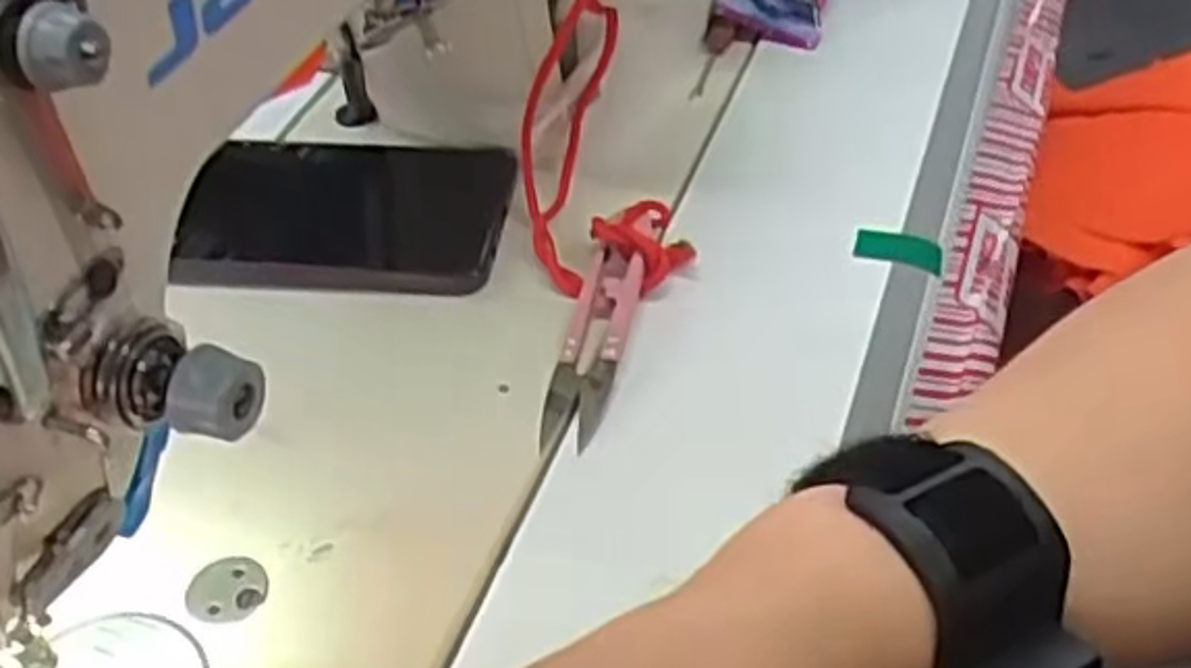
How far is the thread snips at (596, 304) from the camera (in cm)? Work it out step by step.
Edges: (655, 208), (577, 447)
True size ≈ 8.8 cm
Size in the image = √((655 − 577)² + (447 − 208)²) = 251 px
Focal length ≈ 1200 px
Depth = focal length × true size ÷ size in the image = 1200 × 8.8 ÷ 251 = 42.1 cm
